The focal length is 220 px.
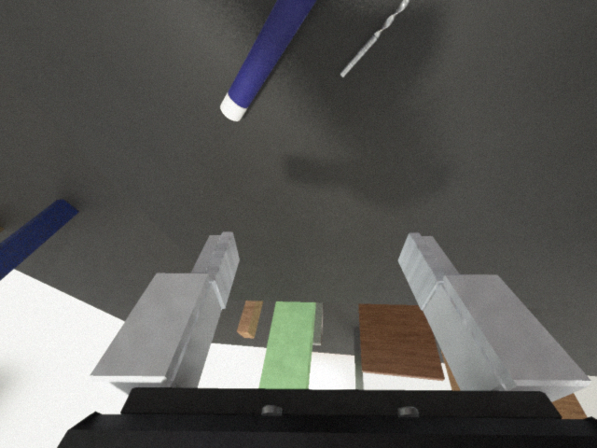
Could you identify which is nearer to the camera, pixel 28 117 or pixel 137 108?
pixel 137 108

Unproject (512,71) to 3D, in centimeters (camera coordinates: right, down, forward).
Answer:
(14.6, -10.4, 15.0)

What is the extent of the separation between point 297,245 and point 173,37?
0.253m

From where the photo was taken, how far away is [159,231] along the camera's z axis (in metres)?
1.845

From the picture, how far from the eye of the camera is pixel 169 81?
0.184 m

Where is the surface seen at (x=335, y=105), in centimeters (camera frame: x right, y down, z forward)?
(3.0, -9.7, 18.0)

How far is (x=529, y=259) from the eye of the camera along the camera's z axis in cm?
28.5

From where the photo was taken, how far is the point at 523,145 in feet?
0.604

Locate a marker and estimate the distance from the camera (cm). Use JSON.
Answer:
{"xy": [265, 54], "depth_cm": 14.7}

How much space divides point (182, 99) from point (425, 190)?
24.8 centimetres

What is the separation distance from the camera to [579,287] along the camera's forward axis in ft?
1.024

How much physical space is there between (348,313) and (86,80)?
2.763 metres

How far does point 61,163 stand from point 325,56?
6.643 feet

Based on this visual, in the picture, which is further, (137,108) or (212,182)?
(212,182)

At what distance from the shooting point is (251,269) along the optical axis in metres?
0.398

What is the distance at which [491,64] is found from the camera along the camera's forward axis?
14.9cm

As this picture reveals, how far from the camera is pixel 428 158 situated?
7.99 inches

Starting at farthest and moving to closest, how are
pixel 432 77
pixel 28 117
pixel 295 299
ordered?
pixel 28 117
pixel 295 299
pixel 432 77
